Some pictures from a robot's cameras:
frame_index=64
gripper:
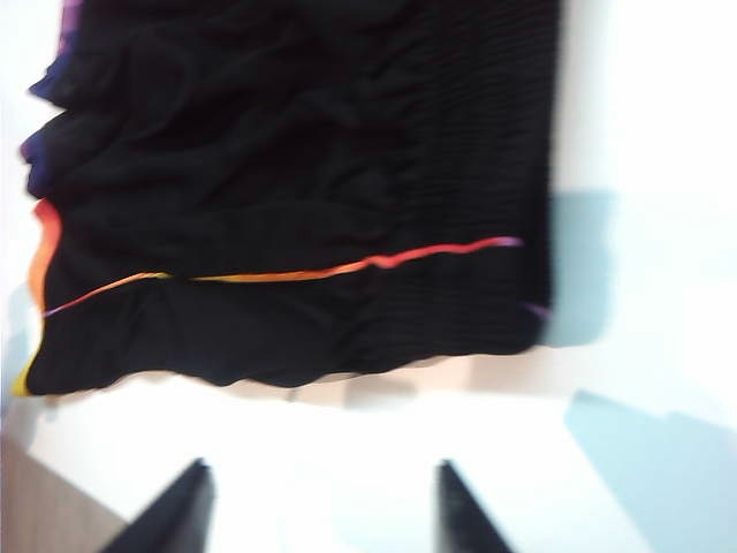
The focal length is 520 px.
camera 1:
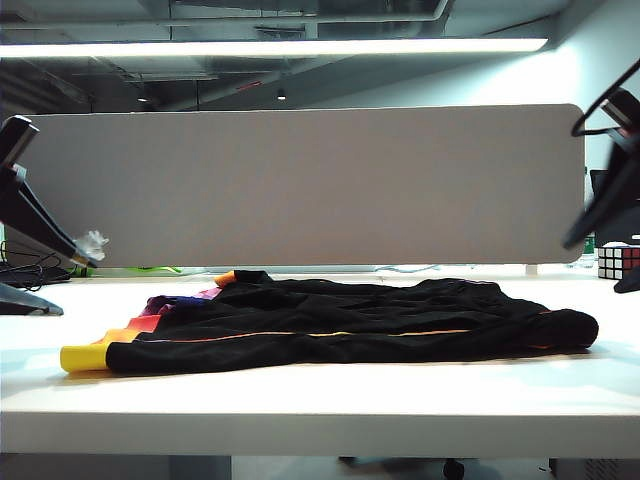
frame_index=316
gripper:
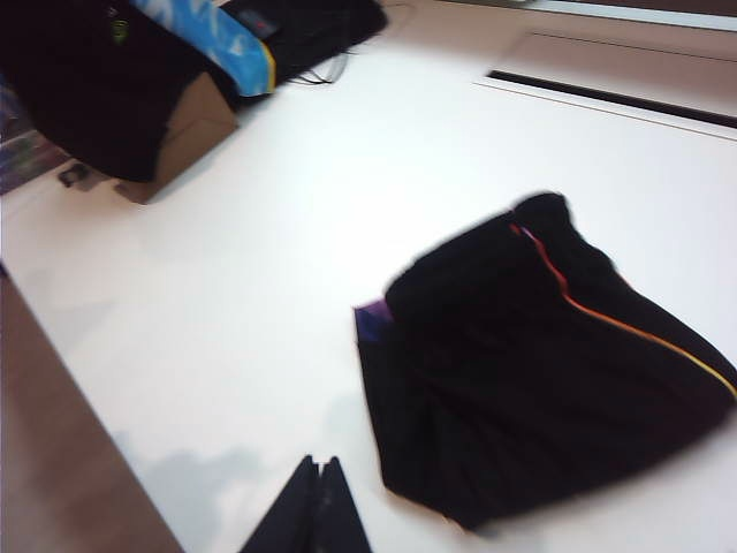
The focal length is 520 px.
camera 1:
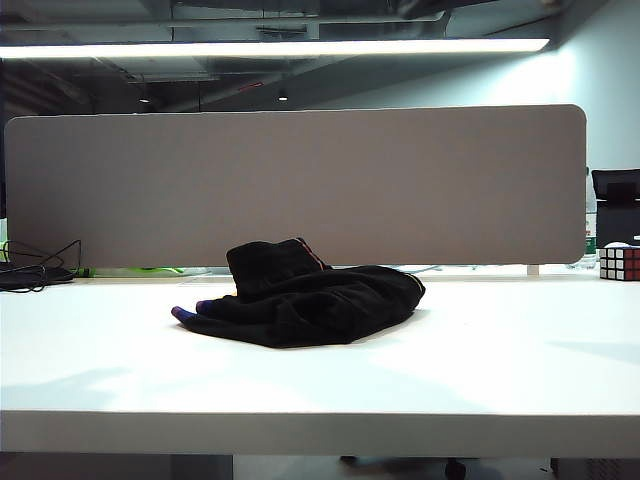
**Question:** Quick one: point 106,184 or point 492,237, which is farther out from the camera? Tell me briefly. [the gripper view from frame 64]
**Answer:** point 106,184

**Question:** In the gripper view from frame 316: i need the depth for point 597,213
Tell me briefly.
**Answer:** Depth: 46.0 centimetres.

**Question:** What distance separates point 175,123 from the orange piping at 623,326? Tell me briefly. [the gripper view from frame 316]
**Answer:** About 59.8 centimetres.

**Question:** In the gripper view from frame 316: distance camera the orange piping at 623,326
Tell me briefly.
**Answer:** Maybe 33.6 centimetres.

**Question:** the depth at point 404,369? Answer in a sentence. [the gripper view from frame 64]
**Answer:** The camera is 18.2 centimetres from point 404,369.

